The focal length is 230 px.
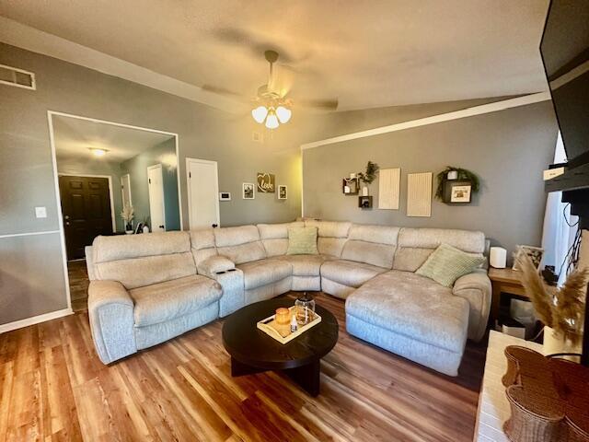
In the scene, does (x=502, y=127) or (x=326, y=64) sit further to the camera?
(x=502, y=127)

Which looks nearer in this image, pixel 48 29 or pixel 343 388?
pixel 343 388

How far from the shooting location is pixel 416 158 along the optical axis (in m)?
3.50

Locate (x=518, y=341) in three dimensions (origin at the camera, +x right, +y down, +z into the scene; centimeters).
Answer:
(129, 69, 133)

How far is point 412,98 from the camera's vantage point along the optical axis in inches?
124

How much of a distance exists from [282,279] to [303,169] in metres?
2.63

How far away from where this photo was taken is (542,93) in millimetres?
2498

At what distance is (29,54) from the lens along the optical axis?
2.53m

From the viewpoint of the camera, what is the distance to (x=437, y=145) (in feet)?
10.8

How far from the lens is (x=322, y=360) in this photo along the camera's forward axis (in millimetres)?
1981

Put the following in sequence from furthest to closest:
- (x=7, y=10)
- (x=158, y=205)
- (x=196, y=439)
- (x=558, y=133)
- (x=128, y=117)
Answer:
(x=158, y=205), (x=128, y=117), (x=558, y=133), (x=7, y=10), (x=196, y=439)

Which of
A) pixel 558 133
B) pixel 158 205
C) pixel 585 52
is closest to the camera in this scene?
pixel 585 52

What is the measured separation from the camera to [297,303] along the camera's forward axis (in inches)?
76.0

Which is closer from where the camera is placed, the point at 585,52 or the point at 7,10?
the point at 585,52

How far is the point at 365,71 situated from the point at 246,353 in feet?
9.22

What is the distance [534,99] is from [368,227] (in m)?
2.31

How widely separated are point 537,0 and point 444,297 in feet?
6.80

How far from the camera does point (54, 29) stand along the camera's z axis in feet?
7.23

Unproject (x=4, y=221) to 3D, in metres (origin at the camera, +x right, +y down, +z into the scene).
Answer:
(-3.11, 0.00, 2.47)

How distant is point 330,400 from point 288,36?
9.26 ft

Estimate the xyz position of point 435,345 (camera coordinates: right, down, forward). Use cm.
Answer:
(108, 95, 177)

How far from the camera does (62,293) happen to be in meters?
2.82

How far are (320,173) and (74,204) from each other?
582 centimetres
